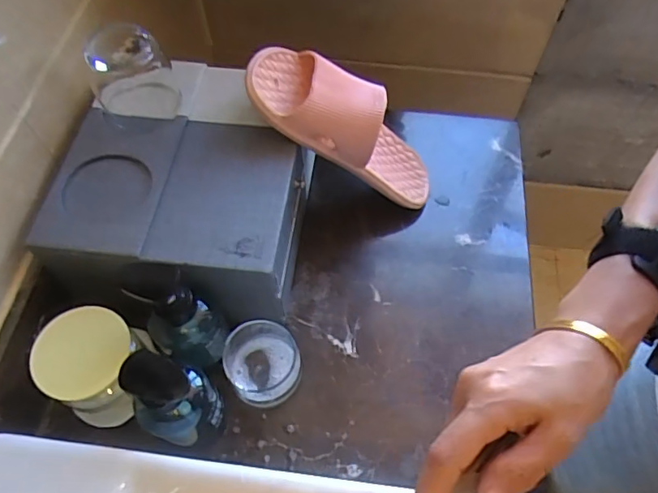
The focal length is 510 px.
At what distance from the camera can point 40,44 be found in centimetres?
49.7

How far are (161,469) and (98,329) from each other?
0.507 ft

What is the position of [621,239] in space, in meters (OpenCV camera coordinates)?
(0.170, -0.004, 0.294)

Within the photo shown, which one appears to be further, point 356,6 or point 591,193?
point 591,193

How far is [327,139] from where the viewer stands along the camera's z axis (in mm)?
530

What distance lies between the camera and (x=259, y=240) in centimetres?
46.9

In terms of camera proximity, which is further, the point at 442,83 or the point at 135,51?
the point at 442,83

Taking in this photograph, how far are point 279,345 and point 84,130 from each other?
0.982 feet

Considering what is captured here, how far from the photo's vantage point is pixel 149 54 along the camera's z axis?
50.8 centimetres

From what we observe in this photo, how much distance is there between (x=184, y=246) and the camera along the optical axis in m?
0.47

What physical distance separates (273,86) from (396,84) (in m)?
0.53

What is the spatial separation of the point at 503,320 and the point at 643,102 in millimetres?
738

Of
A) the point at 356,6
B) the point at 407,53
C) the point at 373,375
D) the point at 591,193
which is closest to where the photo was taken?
the point at 373,375

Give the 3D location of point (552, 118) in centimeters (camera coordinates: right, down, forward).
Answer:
(44.7, -25.5, 101.5)

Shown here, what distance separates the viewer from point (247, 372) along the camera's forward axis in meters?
0.52

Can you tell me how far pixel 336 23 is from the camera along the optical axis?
0.84 metres

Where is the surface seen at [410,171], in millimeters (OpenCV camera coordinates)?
(103, -94, 641)

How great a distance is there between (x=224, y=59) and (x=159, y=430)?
0.76 m

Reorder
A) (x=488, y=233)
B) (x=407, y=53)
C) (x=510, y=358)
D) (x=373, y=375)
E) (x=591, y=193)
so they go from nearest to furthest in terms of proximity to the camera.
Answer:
(x=510, y=358) < (x=373, y=375) < (x=488, y=233) < (x=407, y=53) < (x=591, y=193)

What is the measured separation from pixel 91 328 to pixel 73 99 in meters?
0.26

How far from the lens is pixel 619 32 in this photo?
0.85 metres

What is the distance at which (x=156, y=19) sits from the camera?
89.4 centimetres

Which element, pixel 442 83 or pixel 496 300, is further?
pixel 442 83
